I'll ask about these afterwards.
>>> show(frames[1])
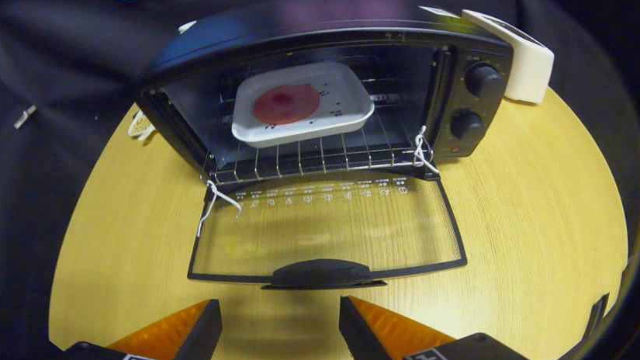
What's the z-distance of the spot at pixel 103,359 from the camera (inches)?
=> 1.6 inches
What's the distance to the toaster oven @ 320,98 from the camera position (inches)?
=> 11.0 inches
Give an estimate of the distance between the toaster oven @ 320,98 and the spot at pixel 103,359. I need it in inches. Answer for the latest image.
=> 12.2 inches
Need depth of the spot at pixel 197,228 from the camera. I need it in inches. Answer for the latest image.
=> 11.5 inches
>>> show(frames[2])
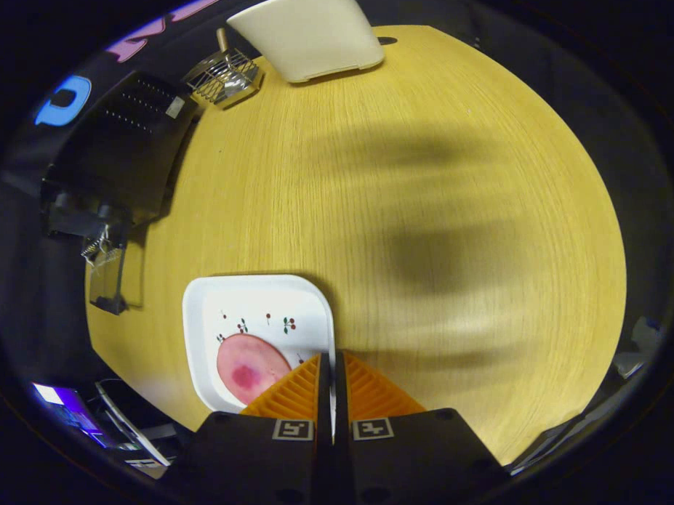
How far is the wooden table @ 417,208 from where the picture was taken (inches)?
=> 6.0 inches
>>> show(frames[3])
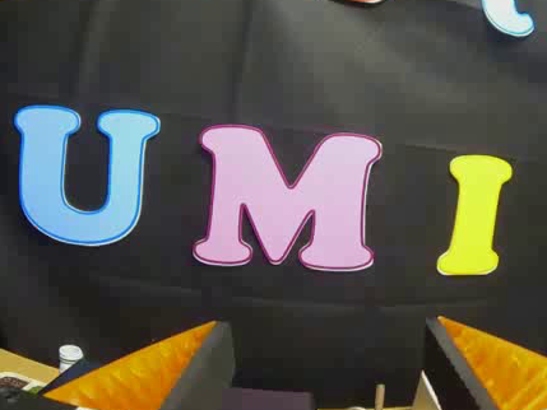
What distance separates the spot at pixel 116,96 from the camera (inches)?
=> 30.7 inches
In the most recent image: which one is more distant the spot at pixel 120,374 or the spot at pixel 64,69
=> the spot at pixel 64,69
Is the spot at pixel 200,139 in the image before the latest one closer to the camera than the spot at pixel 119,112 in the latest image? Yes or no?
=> yes
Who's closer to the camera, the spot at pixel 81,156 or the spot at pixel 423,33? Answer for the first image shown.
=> the spot at pixel 423,33
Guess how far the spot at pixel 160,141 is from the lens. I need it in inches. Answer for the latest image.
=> 31.2 inches
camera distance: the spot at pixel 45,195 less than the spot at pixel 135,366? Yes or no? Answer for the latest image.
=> no
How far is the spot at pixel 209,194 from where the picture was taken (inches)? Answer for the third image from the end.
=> 10.5 inches
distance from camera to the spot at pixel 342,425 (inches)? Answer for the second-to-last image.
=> 2.6 inches
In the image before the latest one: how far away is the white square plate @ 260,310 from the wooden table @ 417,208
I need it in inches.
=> 5.6 inches
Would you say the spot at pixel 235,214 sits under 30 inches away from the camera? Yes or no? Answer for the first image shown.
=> yes
